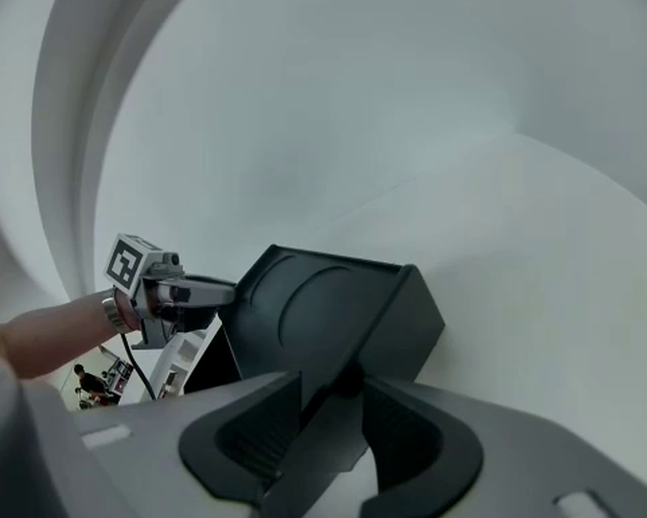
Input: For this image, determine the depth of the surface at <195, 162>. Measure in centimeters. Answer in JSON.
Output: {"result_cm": 39.2}
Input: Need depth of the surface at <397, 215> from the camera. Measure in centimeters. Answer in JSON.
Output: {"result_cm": 29.6}
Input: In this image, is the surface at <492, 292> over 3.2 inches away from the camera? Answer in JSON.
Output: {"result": true}
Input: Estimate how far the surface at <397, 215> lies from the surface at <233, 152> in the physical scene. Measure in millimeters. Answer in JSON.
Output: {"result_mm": 336}
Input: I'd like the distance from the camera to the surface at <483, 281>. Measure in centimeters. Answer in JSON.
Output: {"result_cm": 14.5}
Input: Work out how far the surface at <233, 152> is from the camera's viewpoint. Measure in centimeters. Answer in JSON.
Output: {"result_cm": 37.2}
